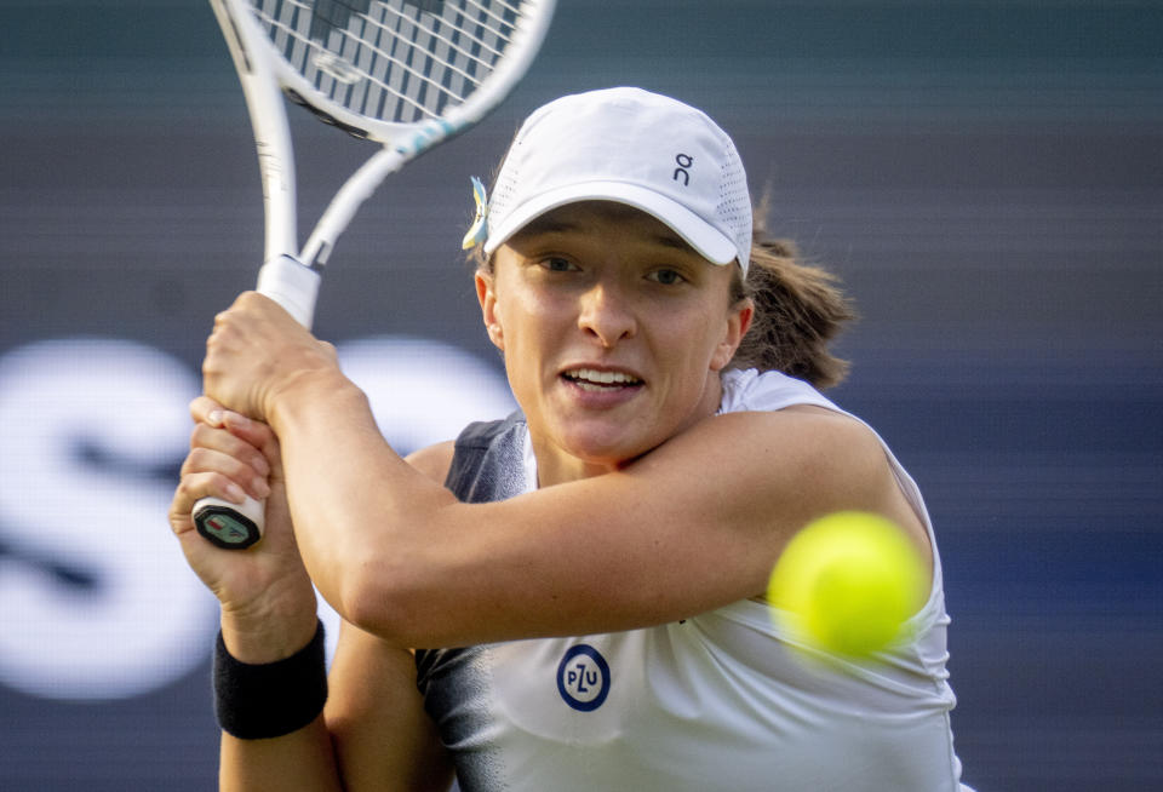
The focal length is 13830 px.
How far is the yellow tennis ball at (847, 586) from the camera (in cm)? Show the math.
Opposite edges: (766, 589), (928, 589)
True size ≈ 9.6 cm
Size in the image = 928 − 766 = 162 px
Depth = focal length × true size / size in the image = 13830 × 9.6 / 162 = 819.6 cm
